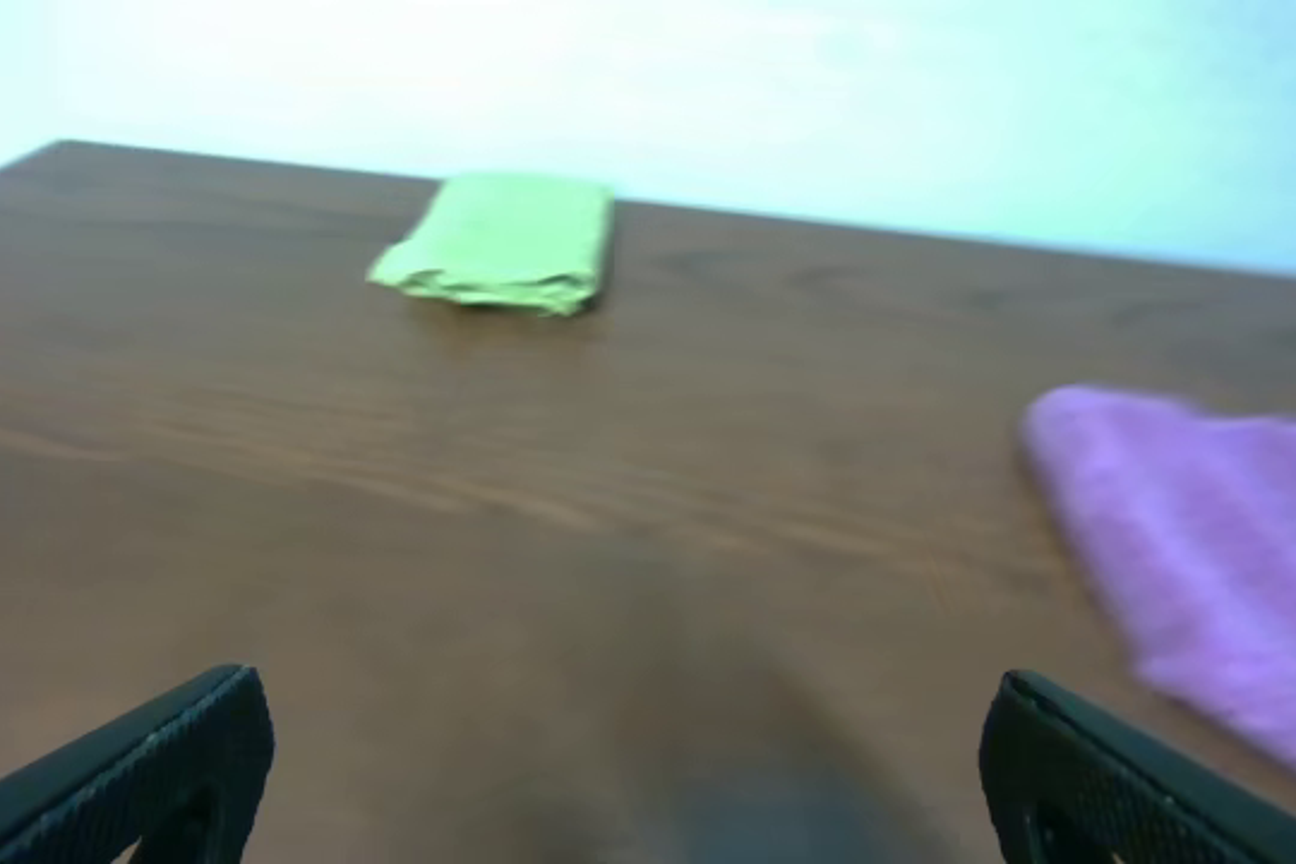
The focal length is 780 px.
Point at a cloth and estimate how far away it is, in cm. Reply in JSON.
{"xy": [505, 243], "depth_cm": 46.9}
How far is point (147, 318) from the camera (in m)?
0.438
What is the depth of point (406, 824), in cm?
23.3
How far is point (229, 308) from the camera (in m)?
0.449
